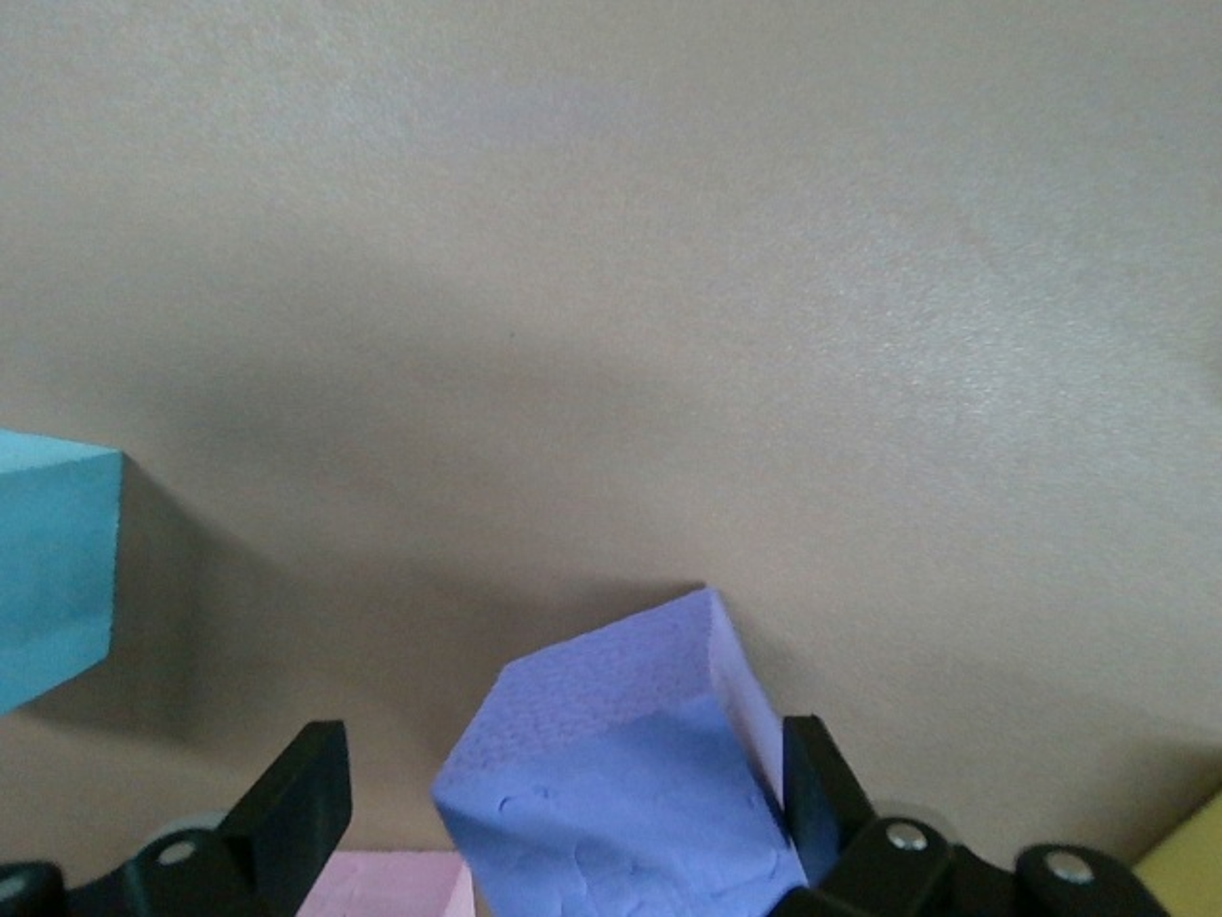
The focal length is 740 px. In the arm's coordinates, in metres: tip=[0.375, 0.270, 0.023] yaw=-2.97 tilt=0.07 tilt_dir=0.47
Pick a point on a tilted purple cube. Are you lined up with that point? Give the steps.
Tilted purple cube: pixel (631, 784)
Going straight down, the gripper lands at: (567, 730)
Gap right in the image: about 0.016 m
Gap up in the image: about 0.008 m (measured parallel to the ground, though from here the point appears below the landing spot)
Image right, in the arm's axes = (cos(yaw), sin(yaw)) = (cos(-2.97), sin(-2.97)) = (-0.985, -0.171)
Image up, in the arm's axes = (-sin(yaw), cos(yaw)) = (0.171, -0.985)
Move = gap right * image right + gap up * image up = 0.016 * (-0.985, -0.171) + 0.008 * (0.171, -0.985) = (-0.014, -0.011) m
Target = tip + move = (0.375, 0.270) + (-0.014, -0.011) = (0.361, 0.259) m
Distance to move = sqrt((-0.014)^2 + (-0.011)^2) = 0.018 m
Lined up (within 0.02 m)? 0.018 < 0.02, so yes
